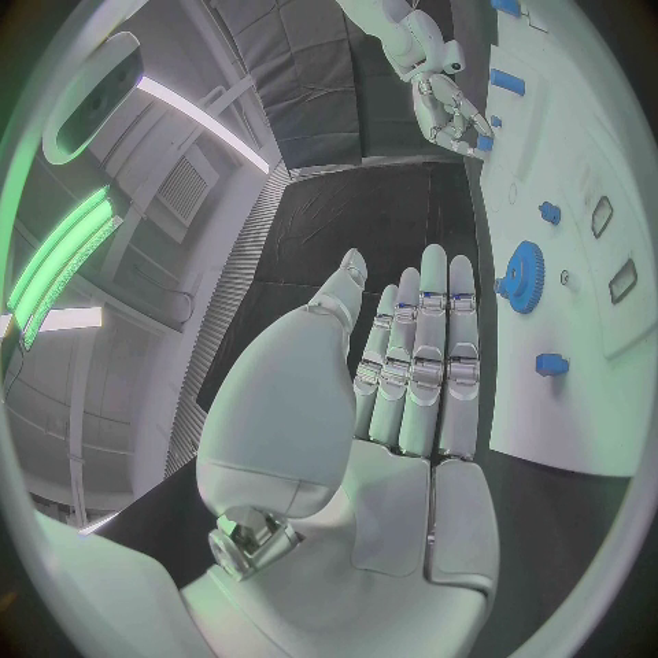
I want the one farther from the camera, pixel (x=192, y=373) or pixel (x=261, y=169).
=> pixel (x=261, y=169)
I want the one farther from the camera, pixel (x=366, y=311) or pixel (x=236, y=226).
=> pixel (x=236, y=226)
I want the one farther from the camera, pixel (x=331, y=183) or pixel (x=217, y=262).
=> pixel (x=217, y=262)
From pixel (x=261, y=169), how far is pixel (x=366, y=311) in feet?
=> about 6.3 ft
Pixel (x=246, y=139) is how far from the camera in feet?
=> about 6.1 ft
